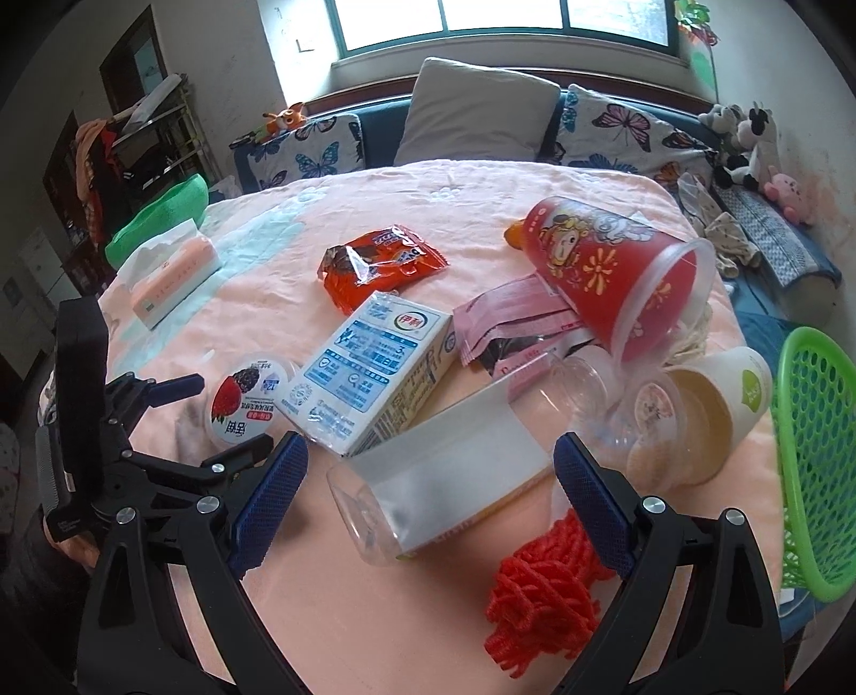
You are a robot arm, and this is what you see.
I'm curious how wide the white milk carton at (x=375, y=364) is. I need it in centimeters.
7.2
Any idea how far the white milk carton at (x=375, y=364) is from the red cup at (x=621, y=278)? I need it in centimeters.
13.7
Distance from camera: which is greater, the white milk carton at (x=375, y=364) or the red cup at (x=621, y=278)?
white milk carton
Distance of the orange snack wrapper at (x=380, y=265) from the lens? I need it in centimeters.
28.8
